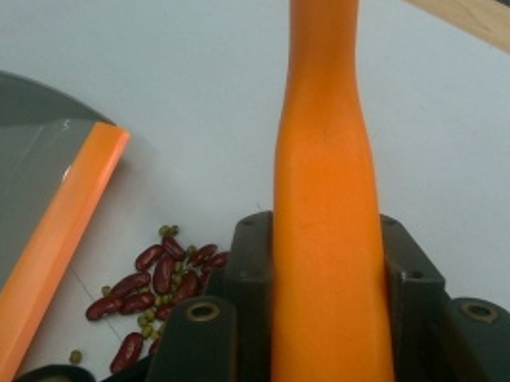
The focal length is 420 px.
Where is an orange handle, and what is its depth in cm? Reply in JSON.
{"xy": [333, 371], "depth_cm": 7.3}
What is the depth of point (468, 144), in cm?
23.6
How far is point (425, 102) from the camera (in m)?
0.255
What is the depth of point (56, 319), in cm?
17.1
